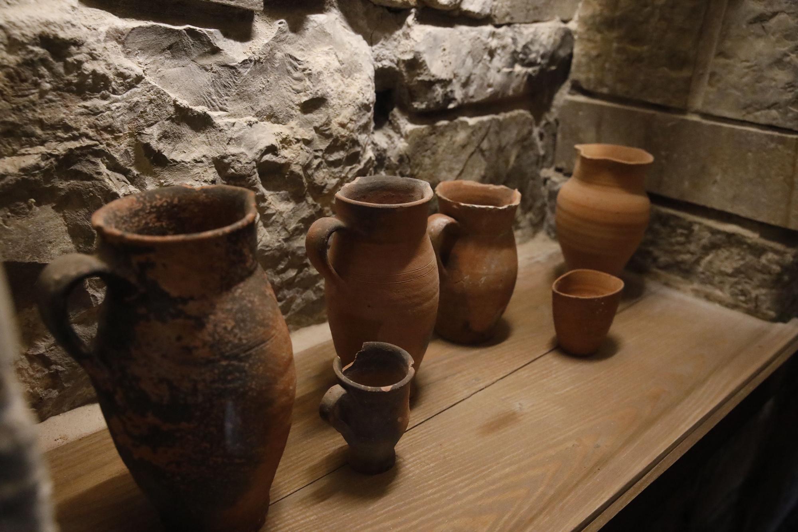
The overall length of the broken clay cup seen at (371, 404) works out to 13.5 centimetres.
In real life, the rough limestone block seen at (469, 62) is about 27.8 centimetres long.
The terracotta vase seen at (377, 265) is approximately 13.3 centimetres in width.
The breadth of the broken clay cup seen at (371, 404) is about 9.1 centimetres.
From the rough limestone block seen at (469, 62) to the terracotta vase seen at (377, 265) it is 42.4 centimetres.
